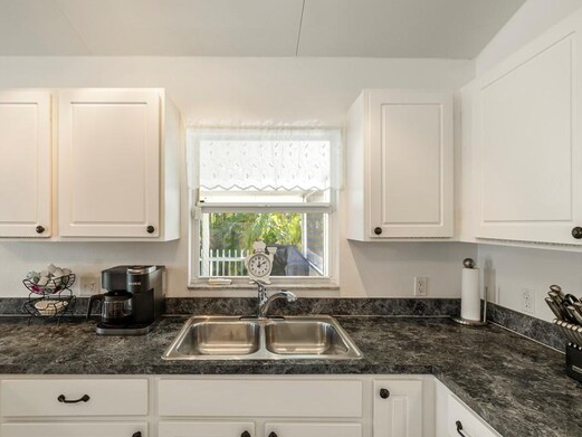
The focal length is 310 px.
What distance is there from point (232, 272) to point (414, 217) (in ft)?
3.71

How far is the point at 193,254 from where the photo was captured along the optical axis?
1944mm

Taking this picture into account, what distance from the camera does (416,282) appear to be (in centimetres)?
199

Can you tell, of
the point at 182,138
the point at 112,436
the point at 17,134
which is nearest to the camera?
the point at 112,436

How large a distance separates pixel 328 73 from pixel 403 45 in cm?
44

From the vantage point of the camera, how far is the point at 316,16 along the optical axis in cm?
168

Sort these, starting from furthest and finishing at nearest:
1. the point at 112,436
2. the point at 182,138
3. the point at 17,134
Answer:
the point at 182,138 → the point at 17,134 → the point at 112,436

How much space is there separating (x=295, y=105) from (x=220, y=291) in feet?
4.10

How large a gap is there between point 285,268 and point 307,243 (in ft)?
0.74

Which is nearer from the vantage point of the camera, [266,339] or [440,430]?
[440,430]

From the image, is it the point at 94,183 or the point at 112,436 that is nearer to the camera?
the point at 112,436

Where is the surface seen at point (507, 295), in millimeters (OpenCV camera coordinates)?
(1168, 423, 1791)

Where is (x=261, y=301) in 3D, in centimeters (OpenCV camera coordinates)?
(-18, 49, 182)

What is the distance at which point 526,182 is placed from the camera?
1.30m

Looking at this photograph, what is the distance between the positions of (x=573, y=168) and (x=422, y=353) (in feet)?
2.90

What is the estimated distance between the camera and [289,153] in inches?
76.6

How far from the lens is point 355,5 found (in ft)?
5.37

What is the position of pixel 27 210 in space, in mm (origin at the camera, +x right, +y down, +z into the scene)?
(-1346, -39, 1482)

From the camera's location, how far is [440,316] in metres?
1.97

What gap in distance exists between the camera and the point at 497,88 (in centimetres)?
145

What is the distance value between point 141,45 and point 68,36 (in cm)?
40

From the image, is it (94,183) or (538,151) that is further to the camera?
(94,183)

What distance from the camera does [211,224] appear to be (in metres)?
2.00
